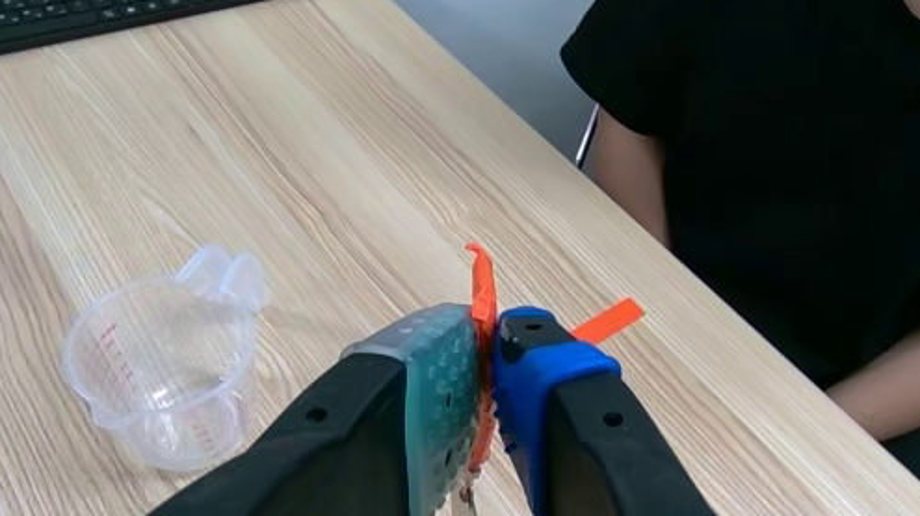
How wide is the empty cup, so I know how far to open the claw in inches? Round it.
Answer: 4 inches.
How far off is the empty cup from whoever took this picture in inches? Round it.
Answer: 18 inches.
